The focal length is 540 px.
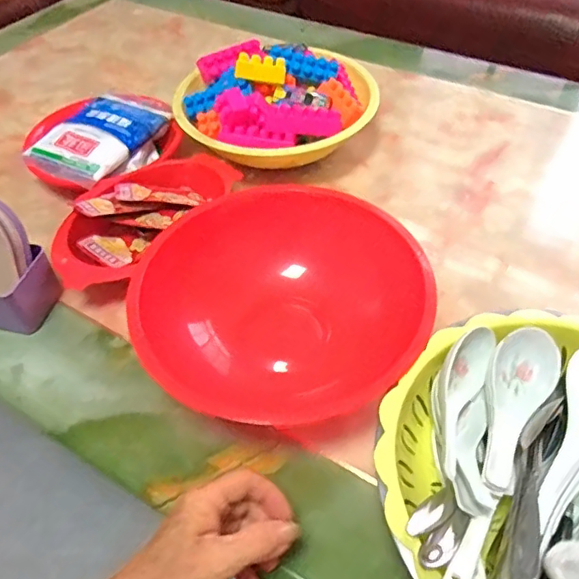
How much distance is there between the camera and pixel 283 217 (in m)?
0.50

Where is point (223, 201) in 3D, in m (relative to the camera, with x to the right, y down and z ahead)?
(-0.062, -0.083, 0.506)

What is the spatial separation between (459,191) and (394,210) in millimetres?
88

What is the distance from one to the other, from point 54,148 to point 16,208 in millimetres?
86

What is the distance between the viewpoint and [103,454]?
0.44 metres

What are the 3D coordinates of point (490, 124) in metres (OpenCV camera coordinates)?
(0.270, -0.222, 0.720)

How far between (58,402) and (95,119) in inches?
14.60

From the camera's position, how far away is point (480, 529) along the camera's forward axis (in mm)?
332

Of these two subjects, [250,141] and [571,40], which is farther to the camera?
[571,40]

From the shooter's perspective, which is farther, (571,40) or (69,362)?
(571,40)

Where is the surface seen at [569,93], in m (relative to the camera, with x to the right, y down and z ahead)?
(0.401, -0.280, 0.765)

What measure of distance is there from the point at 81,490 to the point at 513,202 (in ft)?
2.83

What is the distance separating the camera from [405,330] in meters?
0.42

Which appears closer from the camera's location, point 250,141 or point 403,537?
point 403,537

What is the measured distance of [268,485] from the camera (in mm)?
368

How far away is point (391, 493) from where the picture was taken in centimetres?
34.0

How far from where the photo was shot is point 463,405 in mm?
399

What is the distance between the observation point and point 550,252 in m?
0.56

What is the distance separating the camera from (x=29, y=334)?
0.52m

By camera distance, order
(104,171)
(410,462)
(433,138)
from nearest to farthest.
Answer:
(410,462) < (104,171) < (433,138)

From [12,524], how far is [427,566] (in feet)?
2.83

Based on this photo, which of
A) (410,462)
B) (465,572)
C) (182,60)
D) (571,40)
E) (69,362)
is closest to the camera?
(465,572)

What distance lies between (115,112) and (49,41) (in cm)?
37.2
